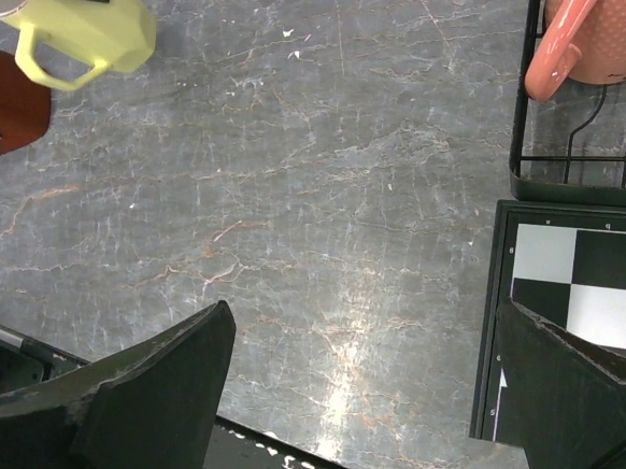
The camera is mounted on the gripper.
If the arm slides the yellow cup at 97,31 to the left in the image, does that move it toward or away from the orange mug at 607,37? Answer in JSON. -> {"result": "away from"}
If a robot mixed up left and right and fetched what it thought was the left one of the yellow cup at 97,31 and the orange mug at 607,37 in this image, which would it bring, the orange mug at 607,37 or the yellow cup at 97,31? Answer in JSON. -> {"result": "the orange mug"}
